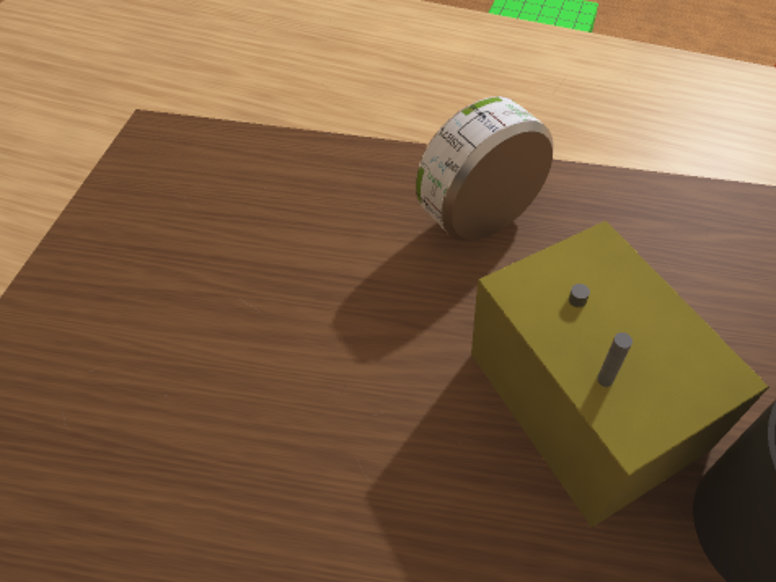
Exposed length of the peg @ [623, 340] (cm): 3.2
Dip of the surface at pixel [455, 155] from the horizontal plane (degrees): 42
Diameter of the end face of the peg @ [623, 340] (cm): 0.7
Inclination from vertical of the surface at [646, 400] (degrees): 90
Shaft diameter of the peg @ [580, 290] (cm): 0.8
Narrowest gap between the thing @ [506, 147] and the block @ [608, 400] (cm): 6.3
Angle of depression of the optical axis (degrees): 54
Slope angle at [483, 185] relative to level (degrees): 90
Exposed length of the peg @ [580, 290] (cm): 0.7
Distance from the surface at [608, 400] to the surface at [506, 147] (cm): 15.5
